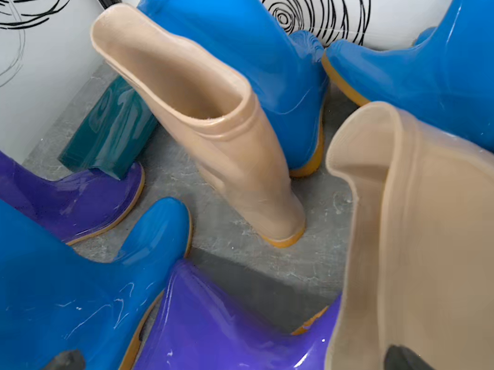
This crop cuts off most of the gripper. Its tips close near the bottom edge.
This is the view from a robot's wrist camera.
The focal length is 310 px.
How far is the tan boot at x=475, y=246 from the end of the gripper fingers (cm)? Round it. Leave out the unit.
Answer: 15
